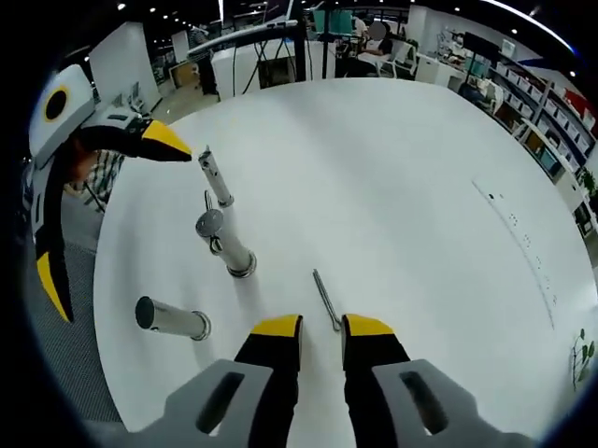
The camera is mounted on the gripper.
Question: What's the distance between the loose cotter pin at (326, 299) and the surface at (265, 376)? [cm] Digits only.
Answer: 9.5

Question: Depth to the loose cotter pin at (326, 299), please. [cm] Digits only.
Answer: 14.5

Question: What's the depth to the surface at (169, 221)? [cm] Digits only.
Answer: 18.8

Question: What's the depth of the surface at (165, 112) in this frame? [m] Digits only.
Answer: 2.294

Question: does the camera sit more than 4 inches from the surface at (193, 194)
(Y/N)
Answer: Y

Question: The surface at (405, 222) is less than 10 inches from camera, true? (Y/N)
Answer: Y

